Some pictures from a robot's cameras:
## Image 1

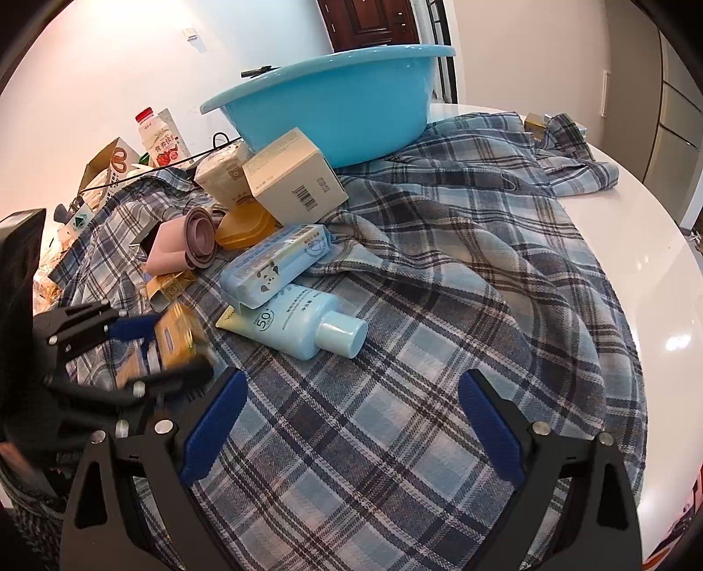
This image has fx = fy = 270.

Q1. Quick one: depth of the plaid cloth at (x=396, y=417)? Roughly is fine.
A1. About 12 cm.

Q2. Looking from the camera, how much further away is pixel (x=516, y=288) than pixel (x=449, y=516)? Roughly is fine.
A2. About 5 cm.

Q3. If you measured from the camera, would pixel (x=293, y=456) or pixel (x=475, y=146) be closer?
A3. Pixel (x=293, y=456).

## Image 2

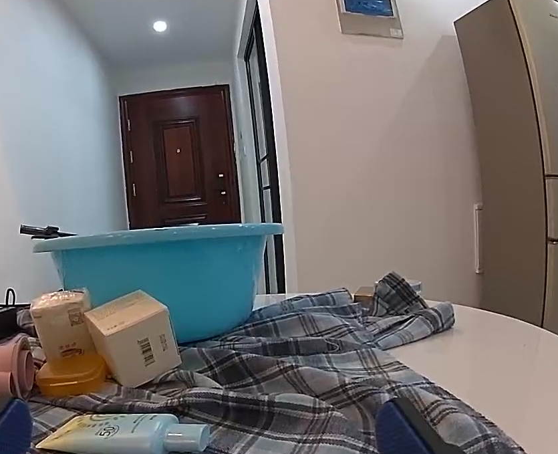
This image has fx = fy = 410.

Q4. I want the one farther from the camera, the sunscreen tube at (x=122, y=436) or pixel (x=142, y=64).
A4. Pixel (x=142, y=64).

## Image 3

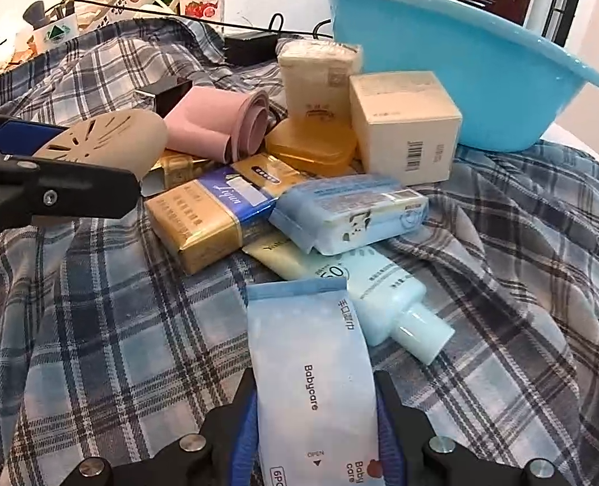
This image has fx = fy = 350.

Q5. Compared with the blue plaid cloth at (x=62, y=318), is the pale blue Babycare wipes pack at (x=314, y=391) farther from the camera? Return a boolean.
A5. False

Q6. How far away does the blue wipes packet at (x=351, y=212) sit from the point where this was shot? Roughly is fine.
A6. About 16 cm.

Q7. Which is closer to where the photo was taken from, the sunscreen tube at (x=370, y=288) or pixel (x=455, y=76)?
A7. The sunscreen tube at (x=370, y=288).

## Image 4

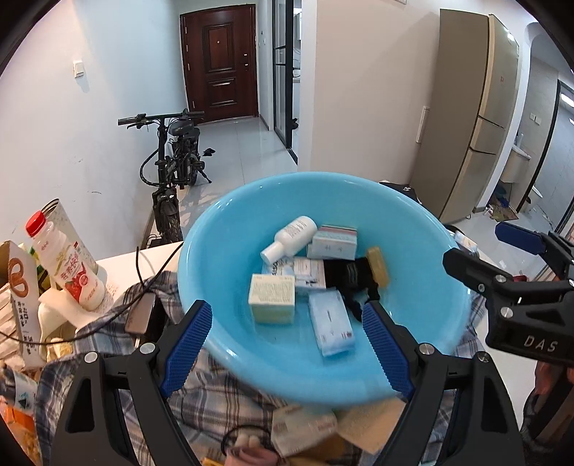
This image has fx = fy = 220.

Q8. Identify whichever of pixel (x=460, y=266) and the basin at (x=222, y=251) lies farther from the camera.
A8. The basin at (x=222, y=251).

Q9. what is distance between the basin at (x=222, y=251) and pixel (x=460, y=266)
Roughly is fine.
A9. About 23 cm.

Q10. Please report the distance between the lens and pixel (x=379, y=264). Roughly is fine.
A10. About 28 cm.

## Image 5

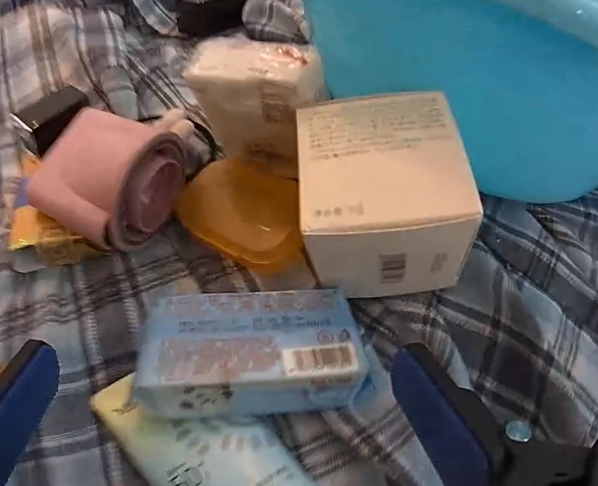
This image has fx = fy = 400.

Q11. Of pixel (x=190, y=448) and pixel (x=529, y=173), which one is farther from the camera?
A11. Pixel (x=529, y=173).

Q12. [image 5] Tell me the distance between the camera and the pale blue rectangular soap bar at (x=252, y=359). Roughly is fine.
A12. About 12 cm.

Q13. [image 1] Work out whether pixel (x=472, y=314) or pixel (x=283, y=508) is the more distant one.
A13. Pixel (x=472, y=314).

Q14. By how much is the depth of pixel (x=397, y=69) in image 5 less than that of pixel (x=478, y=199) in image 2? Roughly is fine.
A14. 170 cm.

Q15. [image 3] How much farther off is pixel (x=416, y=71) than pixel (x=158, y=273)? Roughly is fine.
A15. About 3 cm.

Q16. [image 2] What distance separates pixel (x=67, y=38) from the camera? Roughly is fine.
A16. About 242 cm.

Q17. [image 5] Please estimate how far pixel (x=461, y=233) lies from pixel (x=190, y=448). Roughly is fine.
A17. About 11 cm.

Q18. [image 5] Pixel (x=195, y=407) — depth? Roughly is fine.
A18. About 12 cm.

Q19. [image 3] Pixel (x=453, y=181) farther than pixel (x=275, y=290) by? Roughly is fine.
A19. About 10 cm.

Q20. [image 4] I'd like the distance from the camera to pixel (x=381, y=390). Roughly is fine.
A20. About 10 cm.

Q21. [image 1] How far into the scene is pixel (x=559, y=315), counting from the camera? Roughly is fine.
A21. About 11 cm.

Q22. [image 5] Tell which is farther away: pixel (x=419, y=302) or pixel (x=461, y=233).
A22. Pixel (x=419, y=302).

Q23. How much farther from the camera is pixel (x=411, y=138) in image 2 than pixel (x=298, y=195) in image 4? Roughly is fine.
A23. 147 cm.

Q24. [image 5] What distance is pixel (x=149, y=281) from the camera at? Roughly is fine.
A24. About 17 cm.

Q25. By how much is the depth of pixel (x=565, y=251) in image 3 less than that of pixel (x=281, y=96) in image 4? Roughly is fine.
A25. 201 cm.

